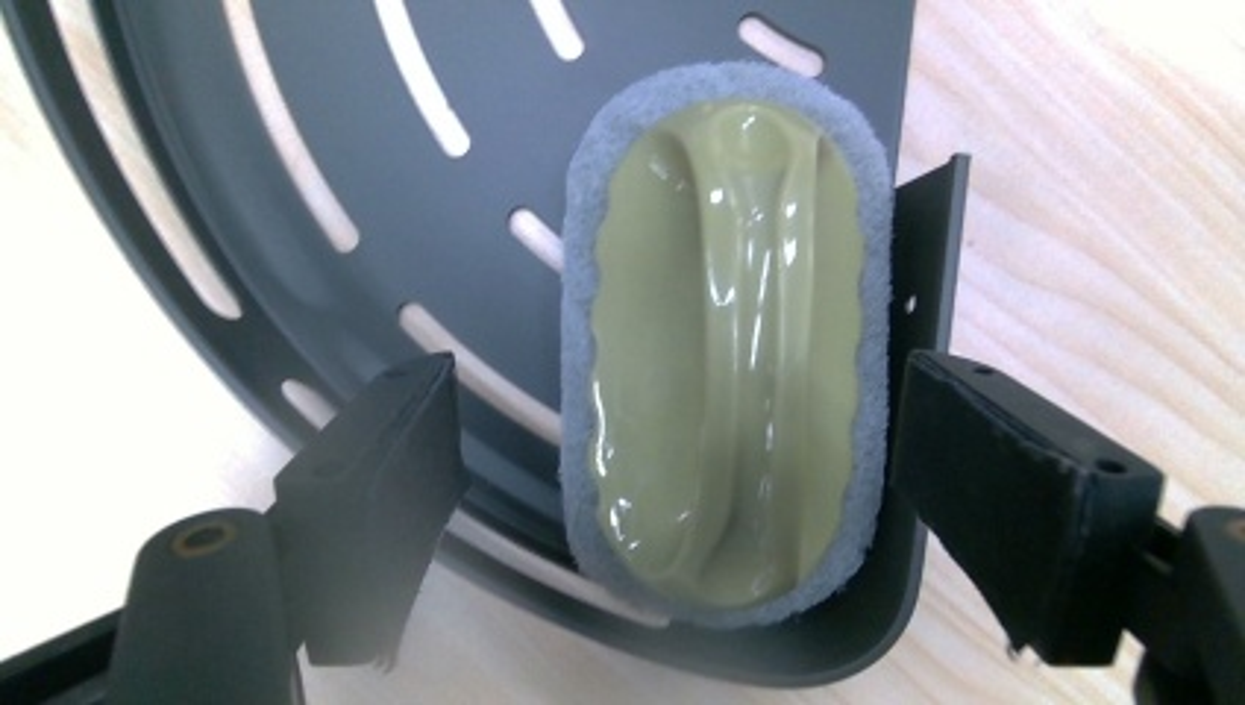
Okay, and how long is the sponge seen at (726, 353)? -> Around 13.4 centimeters long.
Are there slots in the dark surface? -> Yes, several slots
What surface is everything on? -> A pale wood-grain surface
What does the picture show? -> A gripper's two dark jaws are open around a green-handled sponge scrubber with a grey-blue edge, resting in a dark slotted tray on a pale wood-grain surface.
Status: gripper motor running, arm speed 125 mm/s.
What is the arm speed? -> The arm speed is 125 mm/s.
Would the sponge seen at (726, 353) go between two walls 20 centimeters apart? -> Yes
